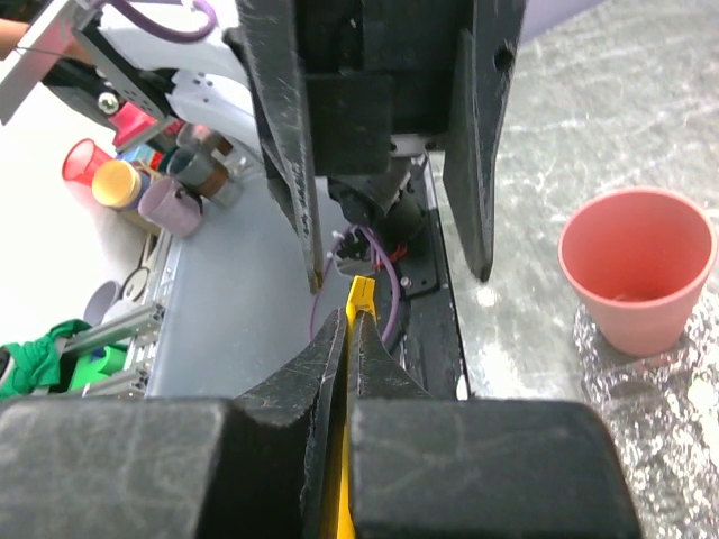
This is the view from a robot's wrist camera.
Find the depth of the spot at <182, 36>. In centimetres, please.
About 34.3 centimetres

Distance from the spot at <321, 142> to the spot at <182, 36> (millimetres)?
About 230 millimetres

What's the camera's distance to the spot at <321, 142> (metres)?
About 0.196 metres

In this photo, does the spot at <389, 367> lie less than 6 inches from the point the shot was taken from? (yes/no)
Yes

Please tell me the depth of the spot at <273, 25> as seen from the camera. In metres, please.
About 0.147 metres

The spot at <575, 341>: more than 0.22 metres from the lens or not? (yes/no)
Yes

